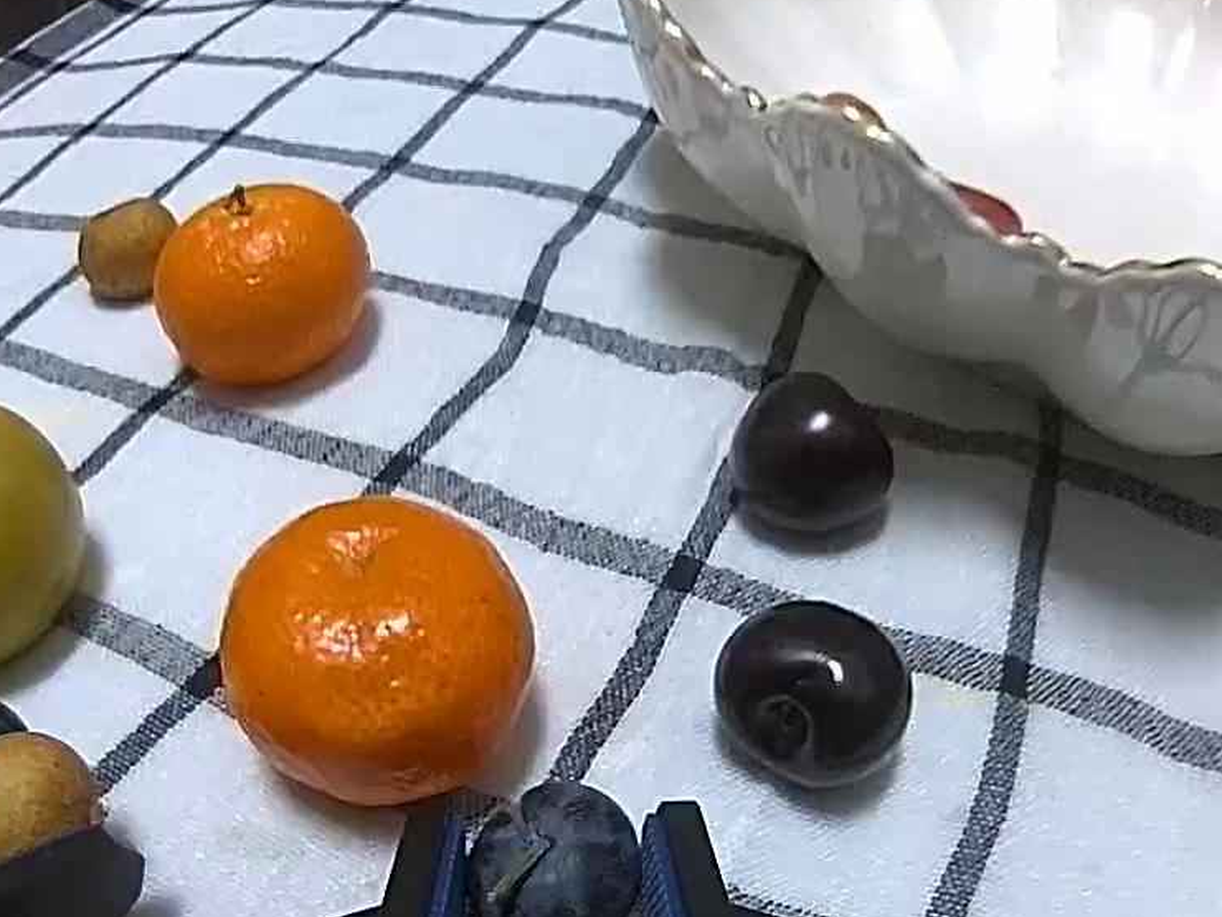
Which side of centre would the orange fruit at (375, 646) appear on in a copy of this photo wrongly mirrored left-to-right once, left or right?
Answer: Right
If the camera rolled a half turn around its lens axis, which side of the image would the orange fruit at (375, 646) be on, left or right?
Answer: Right
